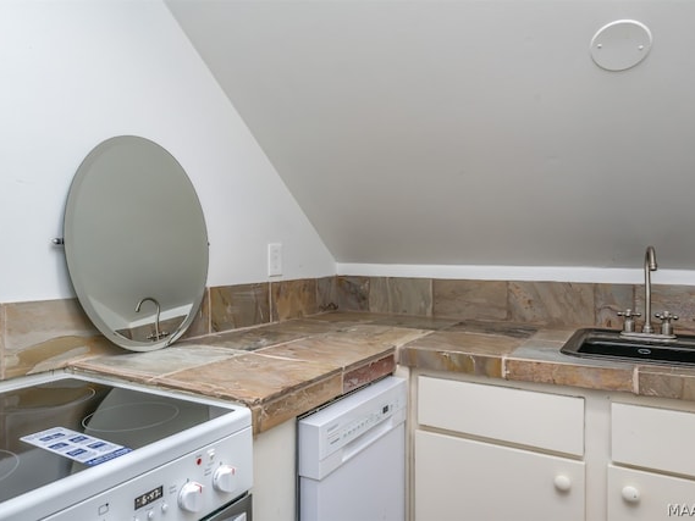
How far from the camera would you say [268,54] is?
150cm

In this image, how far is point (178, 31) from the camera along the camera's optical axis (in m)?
1.53

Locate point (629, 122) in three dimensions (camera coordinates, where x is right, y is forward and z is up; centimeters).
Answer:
(75, 132, 37)

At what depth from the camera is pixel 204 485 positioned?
843 mm

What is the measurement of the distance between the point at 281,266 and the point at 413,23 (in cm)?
100

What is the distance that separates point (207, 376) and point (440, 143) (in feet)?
3.18

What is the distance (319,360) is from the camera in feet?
4.24

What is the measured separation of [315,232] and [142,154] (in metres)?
0.88

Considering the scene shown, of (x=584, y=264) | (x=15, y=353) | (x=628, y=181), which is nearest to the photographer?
(x=15, y=353)

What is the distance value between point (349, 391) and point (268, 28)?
1.03m

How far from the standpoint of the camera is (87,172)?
1.27 m

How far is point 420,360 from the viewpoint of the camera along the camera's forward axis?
4.72 feet

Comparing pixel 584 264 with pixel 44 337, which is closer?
pixel 44 337

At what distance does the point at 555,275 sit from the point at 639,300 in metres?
0.29

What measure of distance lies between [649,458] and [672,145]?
2.64ft

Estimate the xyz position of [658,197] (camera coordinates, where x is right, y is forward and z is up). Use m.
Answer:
(0.92, 1.47, 0.19)

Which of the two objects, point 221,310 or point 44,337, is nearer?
point 44,337

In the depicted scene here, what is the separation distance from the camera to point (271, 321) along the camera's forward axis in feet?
6.23

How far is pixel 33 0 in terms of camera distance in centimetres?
118

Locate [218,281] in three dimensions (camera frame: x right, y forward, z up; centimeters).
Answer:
(-43, 167, -7)

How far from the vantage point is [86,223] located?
126 centimetres

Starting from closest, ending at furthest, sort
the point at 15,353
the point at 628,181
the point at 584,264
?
the point at 15,353 < the point at 628,181 < the point at 584,264

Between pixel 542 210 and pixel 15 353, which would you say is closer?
pixel 15 353
